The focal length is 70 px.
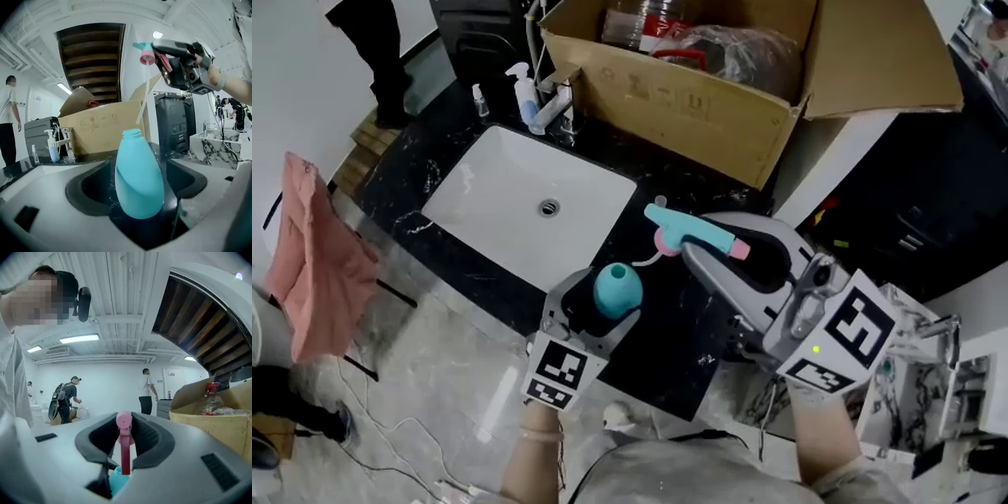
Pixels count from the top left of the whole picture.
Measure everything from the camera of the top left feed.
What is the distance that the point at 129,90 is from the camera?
1.291 meters

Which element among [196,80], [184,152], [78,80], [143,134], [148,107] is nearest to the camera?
[196,80]

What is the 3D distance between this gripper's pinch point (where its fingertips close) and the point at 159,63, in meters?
0.223

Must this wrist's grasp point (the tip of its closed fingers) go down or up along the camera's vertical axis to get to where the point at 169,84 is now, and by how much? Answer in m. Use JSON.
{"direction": "up", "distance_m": 0.166}

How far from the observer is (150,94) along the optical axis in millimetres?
705

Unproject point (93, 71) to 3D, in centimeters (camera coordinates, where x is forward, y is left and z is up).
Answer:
(143.2, 76.8, 121.4)

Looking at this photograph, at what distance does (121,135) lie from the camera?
1.423ft

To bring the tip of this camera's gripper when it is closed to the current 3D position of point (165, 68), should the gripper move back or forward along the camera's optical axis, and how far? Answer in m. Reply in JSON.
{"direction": "forward", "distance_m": 0.030}

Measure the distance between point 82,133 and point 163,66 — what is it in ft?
1.547

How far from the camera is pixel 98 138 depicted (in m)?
0.422

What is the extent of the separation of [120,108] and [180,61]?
1.104 feet

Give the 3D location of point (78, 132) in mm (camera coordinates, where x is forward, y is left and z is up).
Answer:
(405, 275, -35)

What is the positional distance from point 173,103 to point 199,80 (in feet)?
3.008

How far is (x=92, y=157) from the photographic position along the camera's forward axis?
0.383m

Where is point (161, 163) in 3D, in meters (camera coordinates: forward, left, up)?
(0.228, -0.121, -0.136)

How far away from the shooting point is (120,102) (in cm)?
40.2

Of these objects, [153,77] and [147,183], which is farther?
[153,77]

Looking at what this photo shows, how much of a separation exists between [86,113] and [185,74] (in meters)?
0.456

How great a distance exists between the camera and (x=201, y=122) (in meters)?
0.770

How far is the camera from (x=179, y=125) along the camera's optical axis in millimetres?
864

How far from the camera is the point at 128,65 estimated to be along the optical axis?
113.8 cm

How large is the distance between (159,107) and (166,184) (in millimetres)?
924

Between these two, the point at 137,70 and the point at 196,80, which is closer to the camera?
the point at 196,80

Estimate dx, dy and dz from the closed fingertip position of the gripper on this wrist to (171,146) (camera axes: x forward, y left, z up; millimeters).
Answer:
(748, -581, -228)

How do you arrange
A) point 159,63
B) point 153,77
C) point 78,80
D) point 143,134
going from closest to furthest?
point 159,63
point 143,134
point 153,77
point 78,80

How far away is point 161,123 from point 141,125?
1.922 ft
